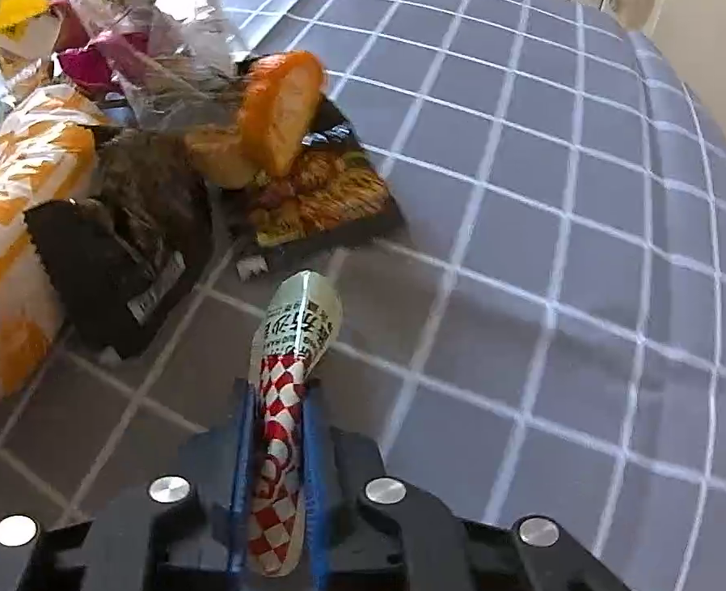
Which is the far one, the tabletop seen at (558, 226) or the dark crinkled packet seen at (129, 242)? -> The tabletop.
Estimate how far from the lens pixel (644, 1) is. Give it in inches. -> 22.9 inches.
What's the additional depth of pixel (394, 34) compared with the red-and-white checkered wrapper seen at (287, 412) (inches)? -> 4.3 inches.
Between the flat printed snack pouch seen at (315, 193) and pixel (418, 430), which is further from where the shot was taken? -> The flat printed snack pouch seen at (315, 193).
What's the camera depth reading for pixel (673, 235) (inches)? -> 6.5 inches.
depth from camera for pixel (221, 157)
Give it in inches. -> 5.8 inches.
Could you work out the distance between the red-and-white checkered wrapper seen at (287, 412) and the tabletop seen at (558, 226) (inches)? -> 4.5 inches.
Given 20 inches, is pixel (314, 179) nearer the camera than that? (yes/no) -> Yes.
